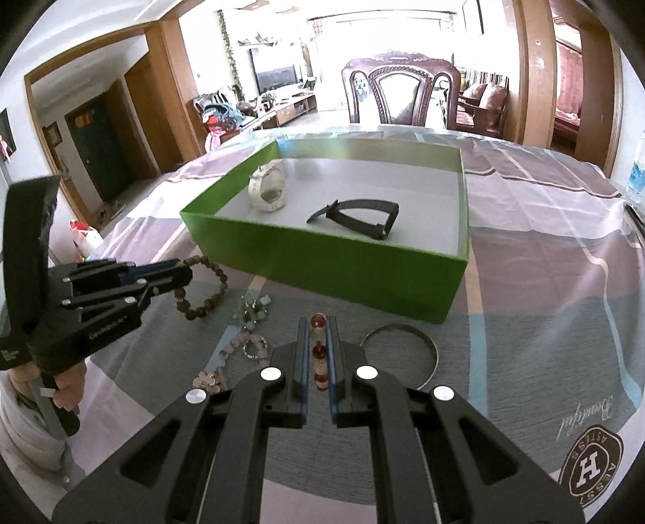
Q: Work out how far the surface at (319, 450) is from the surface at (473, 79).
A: 158 inches or so.
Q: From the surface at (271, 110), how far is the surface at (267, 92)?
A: I'd say 28 inches.
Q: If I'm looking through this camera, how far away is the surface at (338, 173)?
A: Roughly 14 inches.
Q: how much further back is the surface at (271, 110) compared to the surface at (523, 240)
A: About 118 inches further away.
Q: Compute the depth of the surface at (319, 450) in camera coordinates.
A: Close to 5 inches.
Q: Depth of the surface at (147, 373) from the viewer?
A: Its depth is about 7 inches.
